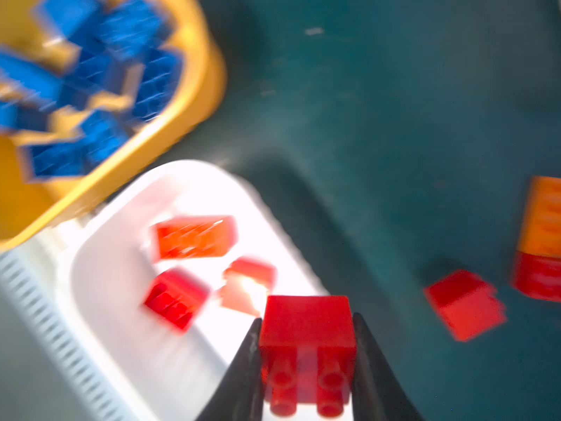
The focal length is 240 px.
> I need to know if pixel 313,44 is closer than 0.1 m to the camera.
no
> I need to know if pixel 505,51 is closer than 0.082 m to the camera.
no
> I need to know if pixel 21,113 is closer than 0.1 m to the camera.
no
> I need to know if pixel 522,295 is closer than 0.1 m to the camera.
no
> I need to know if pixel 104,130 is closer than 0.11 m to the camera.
no
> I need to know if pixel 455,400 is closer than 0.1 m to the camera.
no
